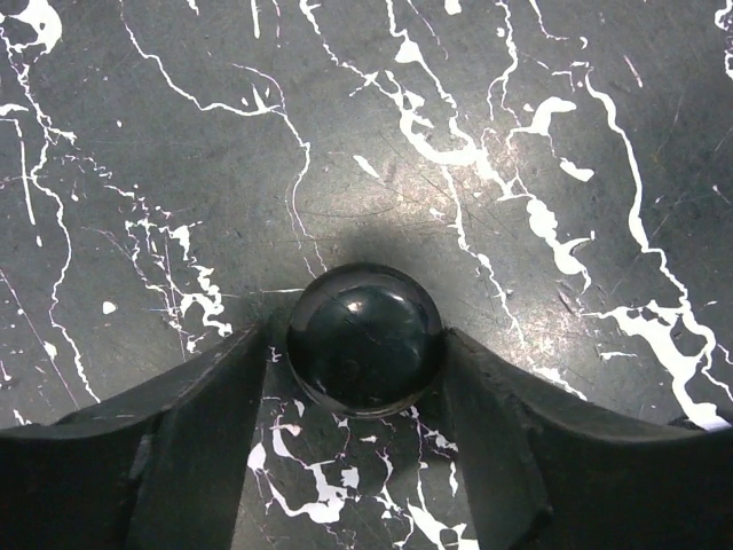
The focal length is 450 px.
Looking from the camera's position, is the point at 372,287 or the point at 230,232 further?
the point at 230,232

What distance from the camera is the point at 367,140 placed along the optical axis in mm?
149

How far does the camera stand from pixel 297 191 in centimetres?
15.1

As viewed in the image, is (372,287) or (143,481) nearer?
(143,481)

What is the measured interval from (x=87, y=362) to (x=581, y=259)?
17.5cm

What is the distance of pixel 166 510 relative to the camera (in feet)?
0.245

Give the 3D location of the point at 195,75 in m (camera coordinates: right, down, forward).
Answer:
(-0.055, -0.068, 0.150)

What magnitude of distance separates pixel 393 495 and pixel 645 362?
0.097m

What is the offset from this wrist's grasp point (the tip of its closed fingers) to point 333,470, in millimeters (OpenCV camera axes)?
(-7, 49, 8)

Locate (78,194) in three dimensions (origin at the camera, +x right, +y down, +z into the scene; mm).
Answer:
(-97, -29, 154)

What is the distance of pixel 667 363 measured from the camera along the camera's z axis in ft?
0.492

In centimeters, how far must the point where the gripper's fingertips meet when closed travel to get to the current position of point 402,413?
3.3

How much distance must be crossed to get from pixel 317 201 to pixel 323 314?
0.139 feet

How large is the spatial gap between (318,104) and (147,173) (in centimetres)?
6.3

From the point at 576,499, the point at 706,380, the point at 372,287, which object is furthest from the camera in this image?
the point at 706,380

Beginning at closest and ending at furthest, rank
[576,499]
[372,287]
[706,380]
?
1. [576,499]
2. [372,287]
3. [706,380]

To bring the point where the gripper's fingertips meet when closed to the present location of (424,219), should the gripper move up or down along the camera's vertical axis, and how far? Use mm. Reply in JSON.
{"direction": "up", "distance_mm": 38}

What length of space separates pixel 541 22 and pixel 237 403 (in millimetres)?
150

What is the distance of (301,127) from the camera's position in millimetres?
150

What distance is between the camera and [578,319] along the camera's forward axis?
15.0 centimetres

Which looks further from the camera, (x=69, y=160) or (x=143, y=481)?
(x=69, y=160)

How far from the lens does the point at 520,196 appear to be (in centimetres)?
14.8

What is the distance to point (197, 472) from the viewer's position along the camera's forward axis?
3.48 inches

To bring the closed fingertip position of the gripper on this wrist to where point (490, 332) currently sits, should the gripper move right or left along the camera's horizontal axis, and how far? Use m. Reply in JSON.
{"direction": "right", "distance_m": 0.047}

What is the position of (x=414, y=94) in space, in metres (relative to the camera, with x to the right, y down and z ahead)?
(0.018, -0.060, 0.148)

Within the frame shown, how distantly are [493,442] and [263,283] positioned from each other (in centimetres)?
9.1

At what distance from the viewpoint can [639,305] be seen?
14.9 cm
